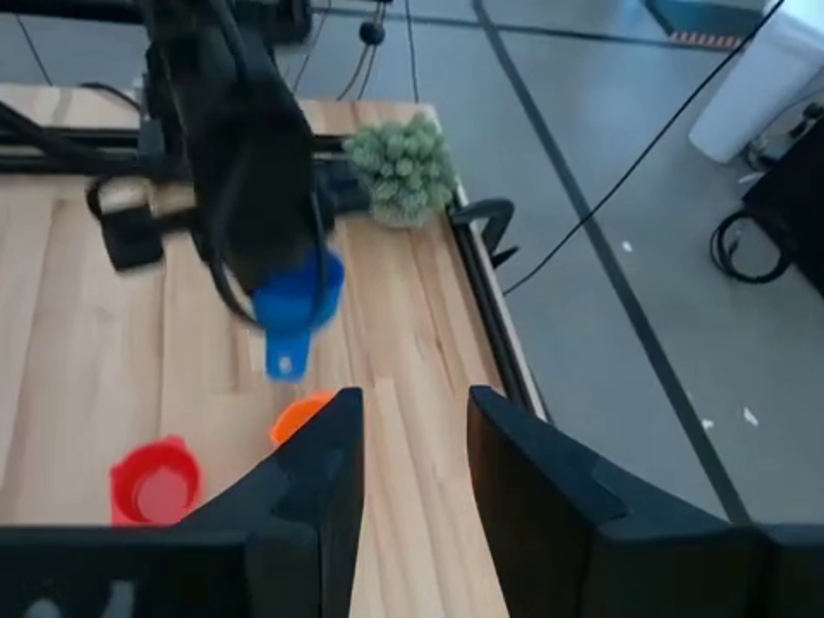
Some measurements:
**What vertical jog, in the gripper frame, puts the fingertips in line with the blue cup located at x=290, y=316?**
It's 78 mm down in the gripper's frame.

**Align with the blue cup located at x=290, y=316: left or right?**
left

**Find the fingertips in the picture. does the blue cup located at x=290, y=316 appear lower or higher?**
The blue cup located at x=290, y=316 is higher in the picture.

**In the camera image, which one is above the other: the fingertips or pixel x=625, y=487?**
In the camera image, the fingertips are above pixel x=625, y=487.

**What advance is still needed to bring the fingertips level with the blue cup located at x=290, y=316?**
I'd say 254 mm.

